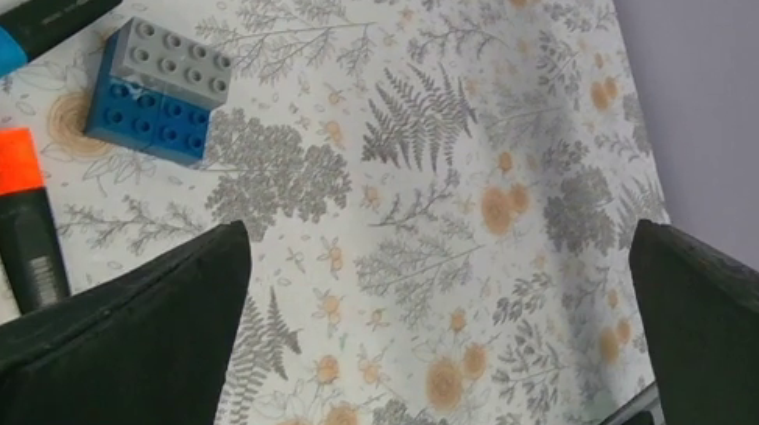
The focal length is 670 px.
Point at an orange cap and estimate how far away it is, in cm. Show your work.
Pixel: (5, 168)
Opposite edges: (0, 131), (11, 192)
Size in the image = sqrt((11 - 0)**2 + (192 - 131)**2) = 62 px
Actual size ~ 3.2 cm
Depth = focal length * actual size / size in the image = 670 * 3.2 / 62 = 34.6 cm
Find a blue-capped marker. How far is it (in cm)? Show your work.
Pixel: (14, 38)
Opposite edges: (16, 6), (43, 54)
Size in the image = sqrt((43 - 16)**2 + (54 - 6)**2) = 55 px
Actual size ~ 2.8 cm
Depth = focal length * actual size / size in the image = 670 * 2.8 / 55 = 34.1 cm
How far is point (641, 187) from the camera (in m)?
0.874
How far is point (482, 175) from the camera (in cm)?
63.4
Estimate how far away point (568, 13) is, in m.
0.836
